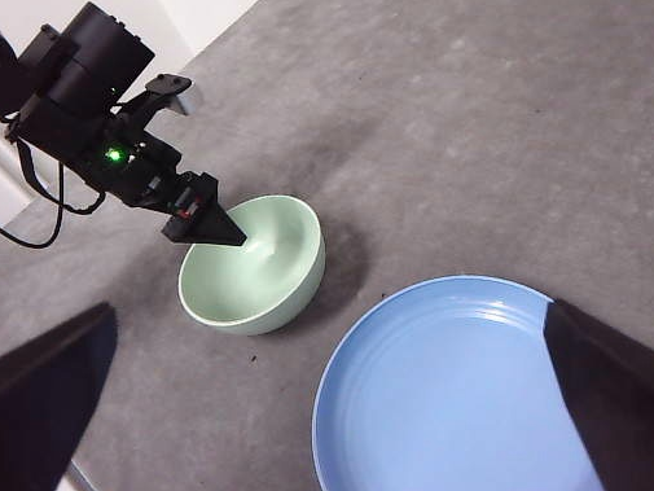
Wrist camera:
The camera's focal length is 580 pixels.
### Is my hand nearer to the bowl at (x=254, y=267) or to the plate at (x=462, y=389)?
The plate.

